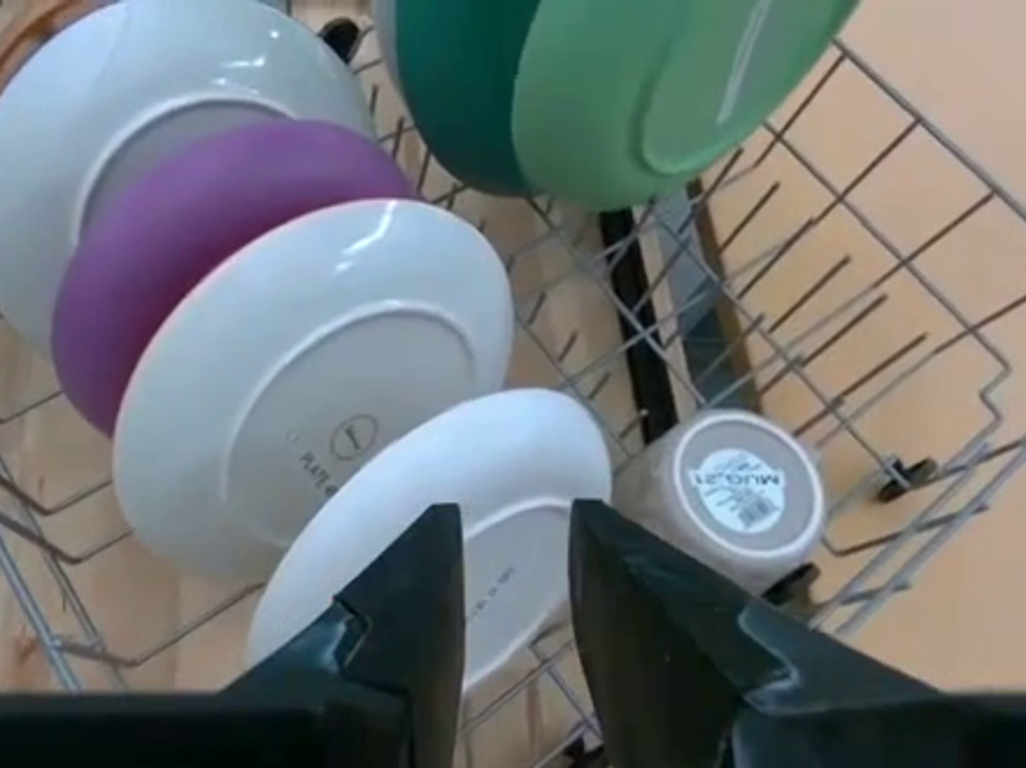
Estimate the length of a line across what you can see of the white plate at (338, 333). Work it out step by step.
Real size ~ 19.5 cm
Edges: (127, 515), (478, 231)
Size in pixels = sqrt((478 - 127)**2 + (515 - 231)**2) = 452 px
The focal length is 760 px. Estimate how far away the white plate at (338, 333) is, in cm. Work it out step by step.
Distance = focal length * real size / size in pixels = 760 * 19.5 / 452 = 32.8 cm
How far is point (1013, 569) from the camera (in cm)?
51.7
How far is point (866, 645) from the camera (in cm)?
48.3
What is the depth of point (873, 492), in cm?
52.2
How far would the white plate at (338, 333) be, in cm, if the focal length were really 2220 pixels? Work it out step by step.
Distance = focal length * real size / size in pixels = 2220 * 19.5 / 452 = 95.8 cm
